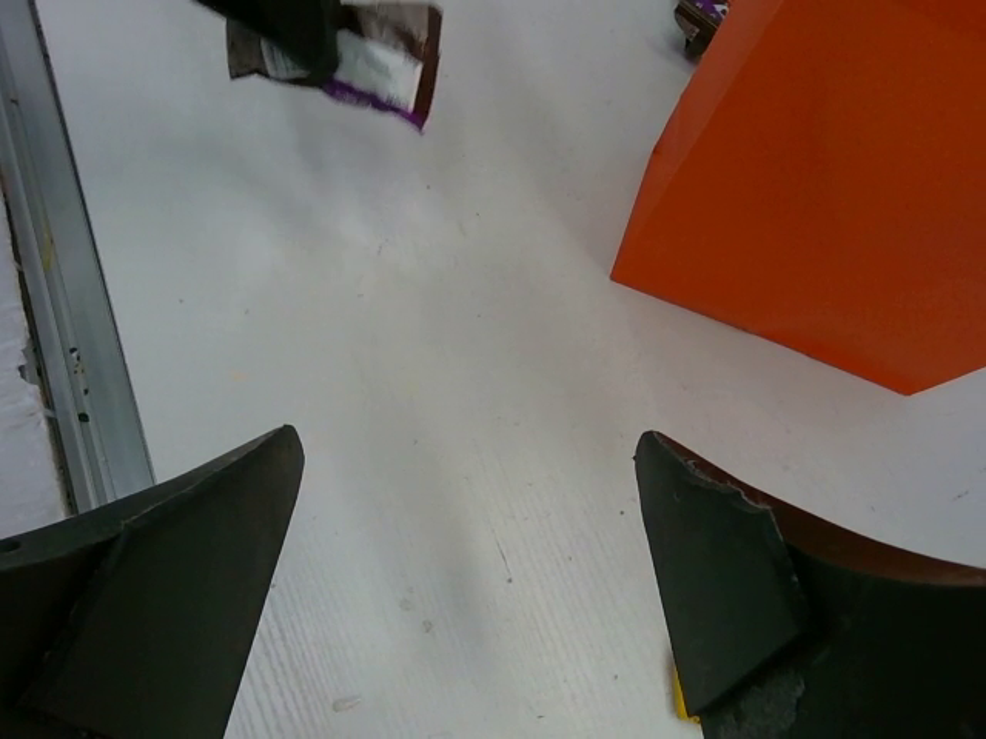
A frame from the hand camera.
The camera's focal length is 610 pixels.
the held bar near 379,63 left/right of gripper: left
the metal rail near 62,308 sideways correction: left 0.240 meters
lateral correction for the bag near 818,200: right 0.157 meters
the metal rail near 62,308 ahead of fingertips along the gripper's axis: 0.162 meters
